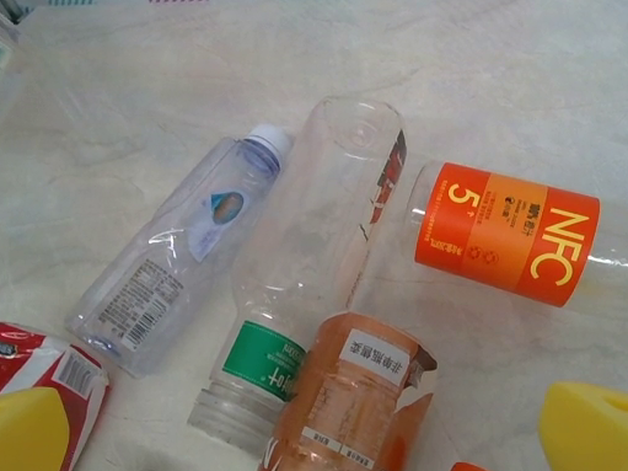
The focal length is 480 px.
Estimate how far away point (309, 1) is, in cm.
50.6
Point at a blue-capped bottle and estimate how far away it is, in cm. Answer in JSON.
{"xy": [182, 258], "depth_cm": 27.5}
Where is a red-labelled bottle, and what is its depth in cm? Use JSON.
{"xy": [10, 374], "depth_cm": 23.1}
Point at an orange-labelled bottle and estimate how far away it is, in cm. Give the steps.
Location: (508, 234)
Endpoints: (538, 300), (567, 191)
Apparent span = √((567 - 538)² + (300 - 191)²) = 113 px
Physical span ≈ 5.5 cm
Distance = focal length · physical span / apparent span = 480 · 5.5 / 113 = 23.4 cm
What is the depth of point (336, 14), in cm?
48.1
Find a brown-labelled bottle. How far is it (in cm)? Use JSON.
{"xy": [336, 423], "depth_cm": 18.9}
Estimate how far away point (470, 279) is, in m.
0.28
